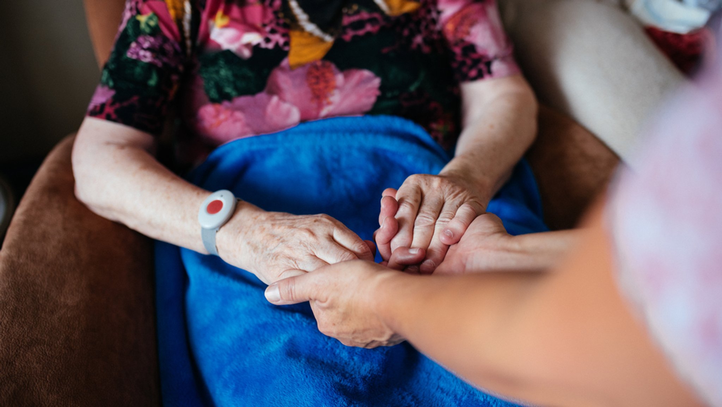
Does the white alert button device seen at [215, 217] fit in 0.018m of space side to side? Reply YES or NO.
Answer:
NO.
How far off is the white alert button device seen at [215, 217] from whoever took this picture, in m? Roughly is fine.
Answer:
0.48m.
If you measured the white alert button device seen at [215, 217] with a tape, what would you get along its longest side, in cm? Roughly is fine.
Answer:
6cm.
